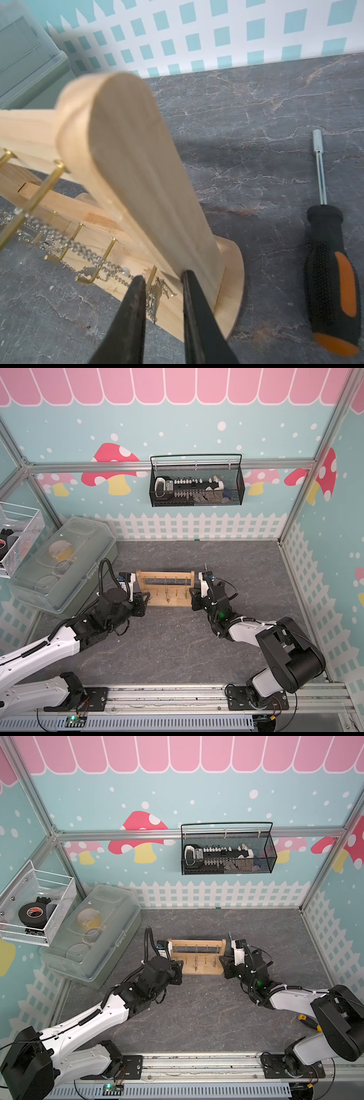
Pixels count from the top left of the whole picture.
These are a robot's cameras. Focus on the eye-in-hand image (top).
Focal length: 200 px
The side of the gripper that the black-and-orange screwdriver at pixel column 330, row 276 is on is the right.
The approach depth from the fingertips to the black-and-orange screwdriver at pixel column 330, row 276 is about 37 mm.
